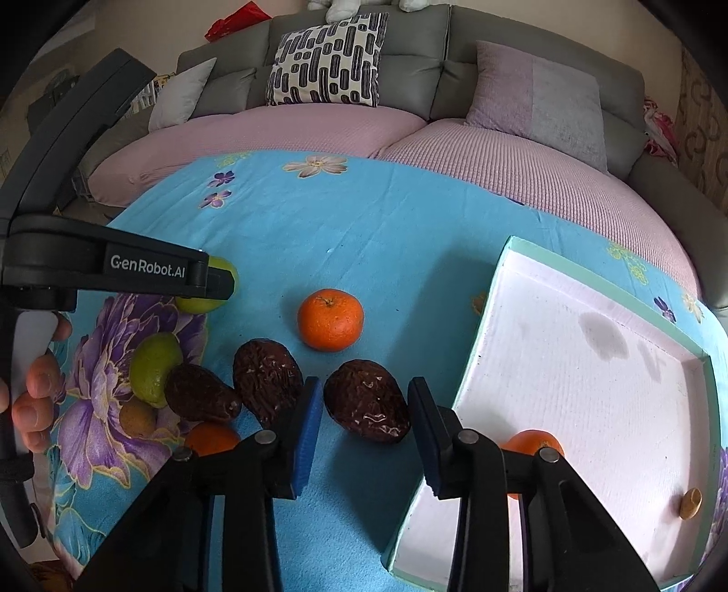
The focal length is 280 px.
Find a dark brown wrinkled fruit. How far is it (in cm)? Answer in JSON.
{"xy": [362, 397], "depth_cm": 12.0}
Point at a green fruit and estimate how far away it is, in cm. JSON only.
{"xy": [158, 354], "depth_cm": 13.6}
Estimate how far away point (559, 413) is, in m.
0.133
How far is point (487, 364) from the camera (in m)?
0.158
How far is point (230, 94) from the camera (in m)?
0.851
